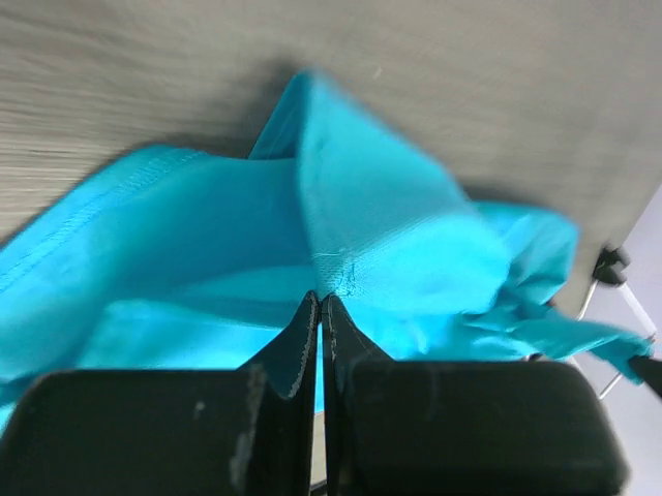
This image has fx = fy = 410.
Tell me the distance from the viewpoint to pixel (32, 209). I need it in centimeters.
17.8 cm
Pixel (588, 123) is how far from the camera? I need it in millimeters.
396 mm
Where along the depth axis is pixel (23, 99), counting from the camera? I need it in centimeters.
15.8 cm
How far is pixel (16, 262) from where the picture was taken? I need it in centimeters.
17.8 cm
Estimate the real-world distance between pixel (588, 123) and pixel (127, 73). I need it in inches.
16.2 in
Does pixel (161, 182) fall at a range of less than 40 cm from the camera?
Yes
